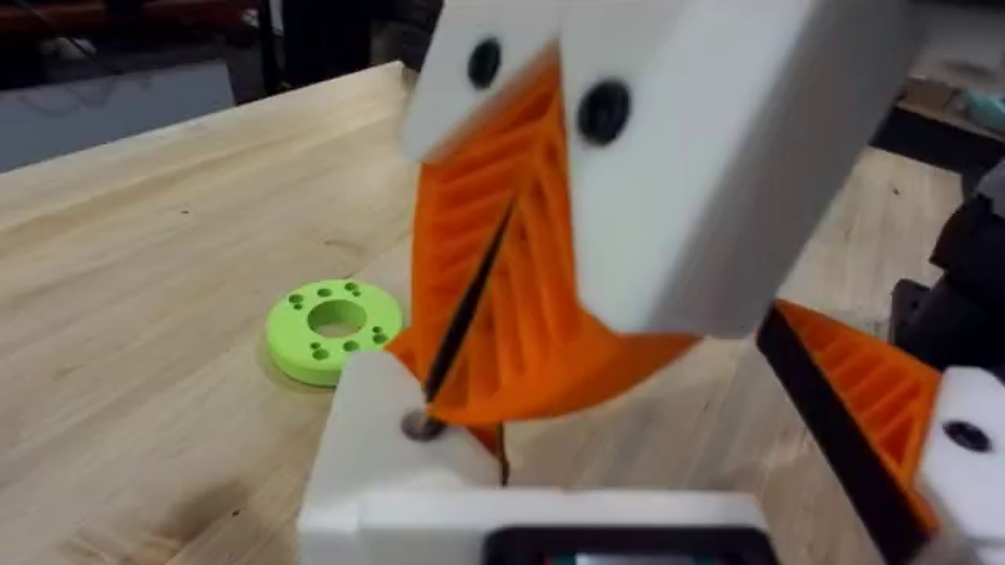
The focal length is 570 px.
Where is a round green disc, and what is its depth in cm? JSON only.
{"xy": [336, 319], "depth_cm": 40.3}
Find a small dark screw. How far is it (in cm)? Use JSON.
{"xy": [605, 107], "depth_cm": 10.2}
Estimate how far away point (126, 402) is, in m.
0.332
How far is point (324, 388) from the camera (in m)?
0.359
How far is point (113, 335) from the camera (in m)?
0.370
